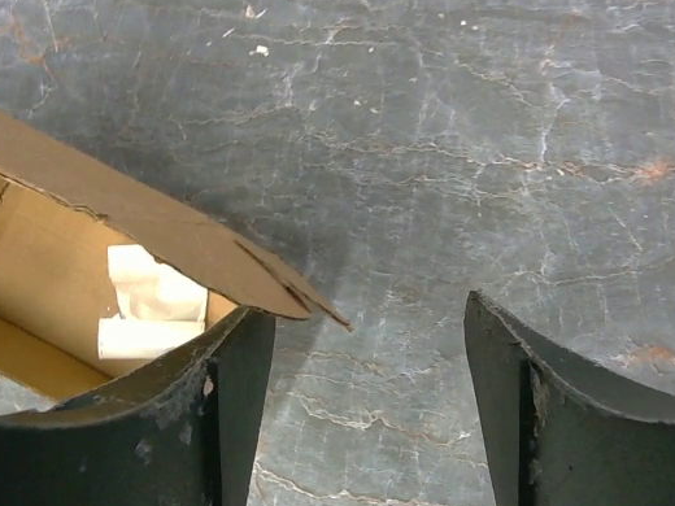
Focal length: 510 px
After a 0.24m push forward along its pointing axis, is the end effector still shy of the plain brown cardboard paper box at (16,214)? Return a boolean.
false
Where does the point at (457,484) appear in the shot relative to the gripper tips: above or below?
below
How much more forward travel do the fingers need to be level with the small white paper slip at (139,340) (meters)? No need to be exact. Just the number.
0.05
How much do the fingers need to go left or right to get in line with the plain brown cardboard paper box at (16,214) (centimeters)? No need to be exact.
left 20
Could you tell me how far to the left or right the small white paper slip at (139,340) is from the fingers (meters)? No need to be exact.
left 0.12
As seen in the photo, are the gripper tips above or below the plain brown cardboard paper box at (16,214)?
below
